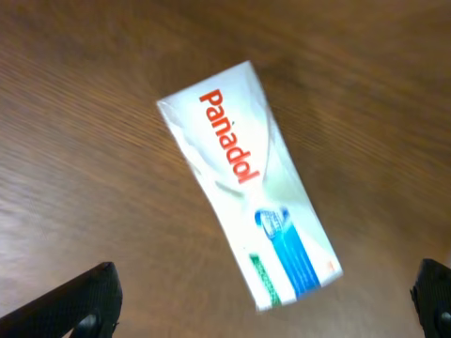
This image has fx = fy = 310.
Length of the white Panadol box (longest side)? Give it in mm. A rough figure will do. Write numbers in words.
one hundred twenty millimetres
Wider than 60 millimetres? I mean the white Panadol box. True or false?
false
